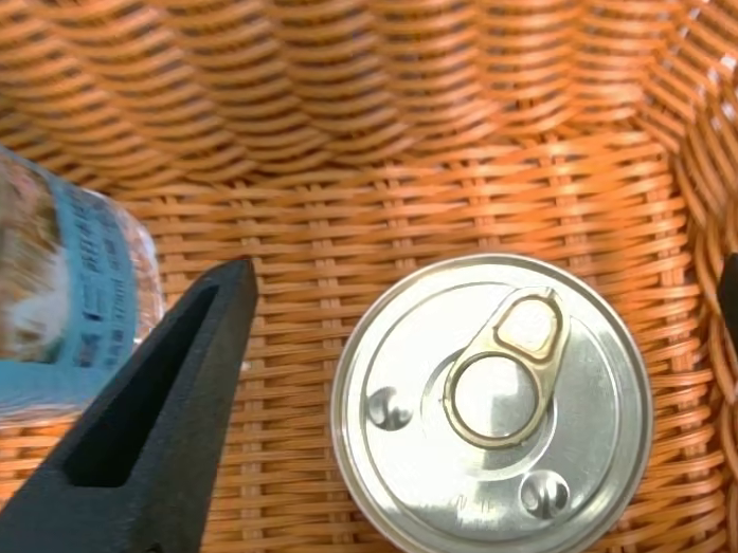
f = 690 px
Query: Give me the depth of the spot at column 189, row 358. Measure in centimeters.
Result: 10.0 cm.
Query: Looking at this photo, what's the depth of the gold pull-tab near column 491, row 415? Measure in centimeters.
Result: 14.2 cm.
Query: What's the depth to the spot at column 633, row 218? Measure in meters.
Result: 0.185 m.
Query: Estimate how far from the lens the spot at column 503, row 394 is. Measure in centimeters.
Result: 14.2 cm.
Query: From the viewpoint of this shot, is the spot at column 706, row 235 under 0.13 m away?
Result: No.
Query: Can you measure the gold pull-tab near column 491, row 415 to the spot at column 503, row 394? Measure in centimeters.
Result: 0.5 cm.
